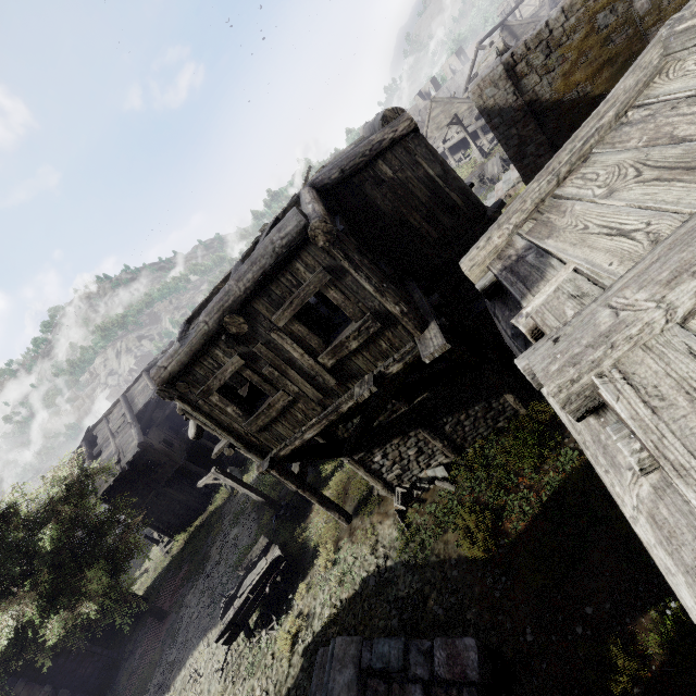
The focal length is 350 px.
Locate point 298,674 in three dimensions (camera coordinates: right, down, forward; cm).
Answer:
(-137, 904, 962)

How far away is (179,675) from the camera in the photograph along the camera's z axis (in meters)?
14.3

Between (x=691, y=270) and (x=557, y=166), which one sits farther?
(x=557, y=166)

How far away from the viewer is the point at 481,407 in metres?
9.77

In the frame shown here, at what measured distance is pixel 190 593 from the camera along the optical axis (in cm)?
1877

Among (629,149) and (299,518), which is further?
(299,518)

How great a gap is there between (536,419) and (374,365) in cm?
545

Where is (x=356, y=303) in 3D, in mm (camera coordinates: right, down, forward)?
(143, -771, 6094)

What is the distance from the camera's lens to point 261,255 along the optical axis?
5.73 metres

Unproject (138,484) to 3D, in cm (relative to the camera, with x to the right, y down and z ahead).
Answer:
(-1476, 962, 2453)

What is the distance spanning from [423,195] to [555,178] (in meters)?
4.43

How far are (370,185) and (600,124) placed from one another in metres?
4.85

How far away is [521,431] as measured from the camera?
8977 mm

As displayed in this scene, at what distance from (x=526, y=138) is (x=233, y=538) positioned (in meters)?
23.3

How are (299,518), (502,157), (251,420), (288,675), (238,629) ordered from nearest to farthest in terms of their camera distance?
(251,420) → (288,675) → (238,629) → (299,518) → (502,157)

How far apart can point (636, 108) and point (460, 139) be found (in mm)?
37753

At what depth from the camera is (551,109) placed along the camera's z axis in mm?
12680

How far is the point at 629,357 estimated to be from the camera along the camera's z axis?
163 cm

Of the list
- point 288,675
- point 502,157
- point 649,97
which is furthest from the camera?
point 502,157

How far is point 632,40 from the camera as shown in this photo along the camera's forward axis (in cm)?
1093

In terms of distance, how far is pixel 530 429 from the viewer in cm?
918

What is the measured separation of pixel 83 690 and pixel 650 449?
30.1 meters

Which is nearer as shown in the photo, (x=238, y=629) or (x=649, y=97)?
(x=649, y=97)
